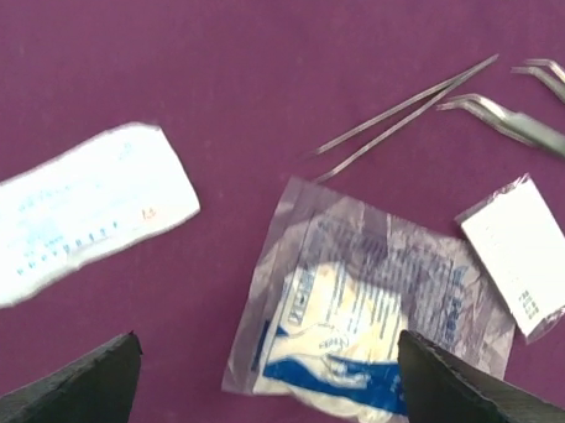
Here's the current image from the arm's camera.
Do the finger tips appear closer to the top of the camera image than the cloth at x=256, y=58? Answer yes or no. no
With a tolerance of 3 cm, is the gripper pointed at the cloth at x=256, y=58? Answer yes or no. yes
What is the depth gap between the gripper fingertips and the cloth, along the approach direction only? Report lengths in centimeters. 15.1 cm
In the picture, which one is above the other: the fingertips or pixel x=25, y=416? the fingertips
